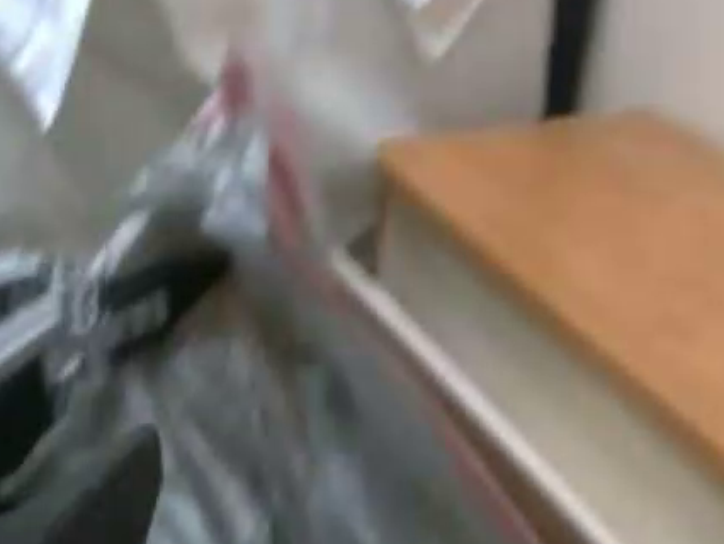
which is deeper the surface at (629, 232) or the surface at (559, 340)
surface at (629, 232)

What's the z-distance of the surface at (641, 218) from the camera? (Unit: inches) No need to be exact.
23

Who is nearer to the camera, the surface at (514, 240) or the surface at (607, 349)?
surface at (607, 349)

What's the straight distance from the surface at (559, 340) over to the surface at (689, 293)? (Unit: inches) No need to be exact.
4

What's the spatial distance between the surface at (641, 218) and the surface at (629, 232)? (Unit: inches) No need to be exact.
1

